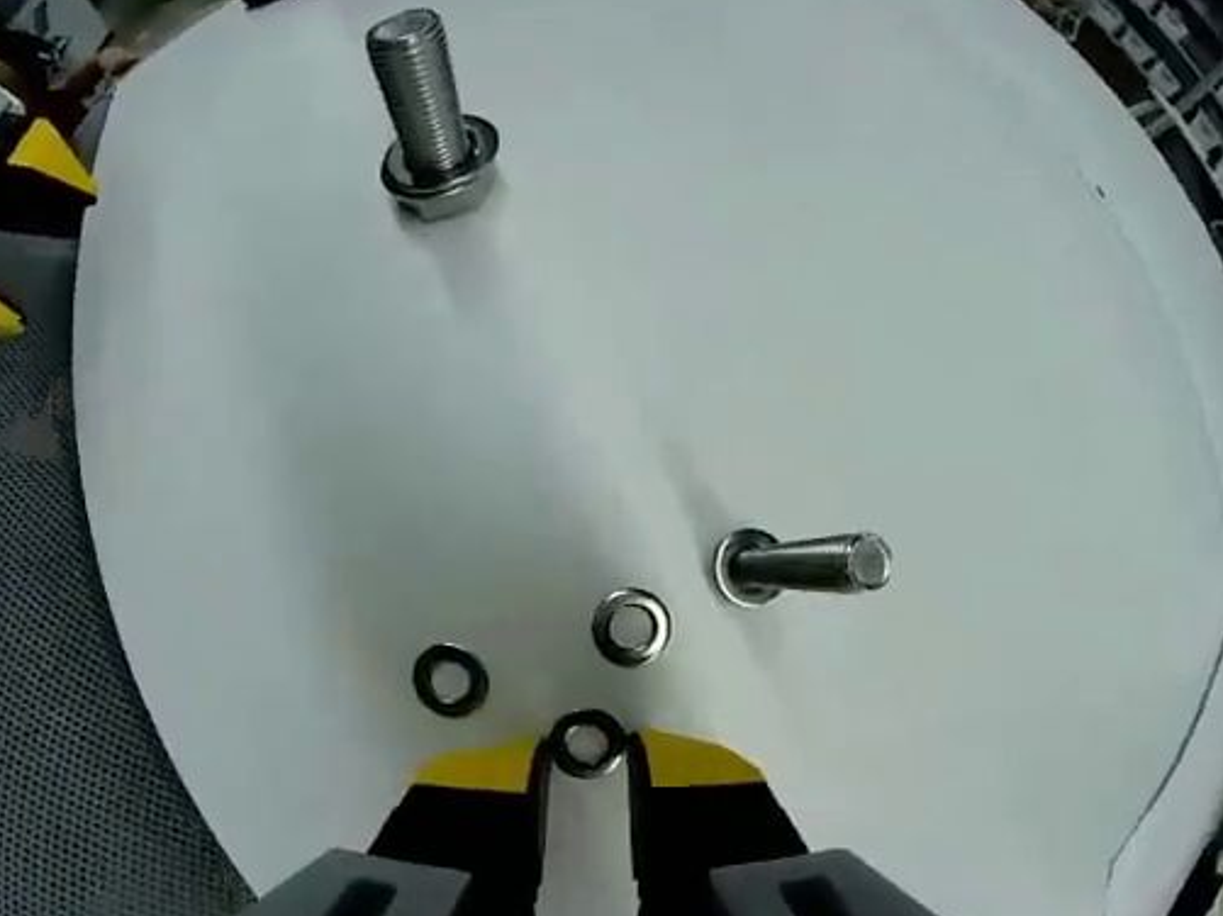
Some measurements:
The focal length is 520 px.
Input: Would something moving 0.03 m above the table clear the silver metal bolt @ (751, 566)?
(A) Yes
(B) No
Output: (B) No
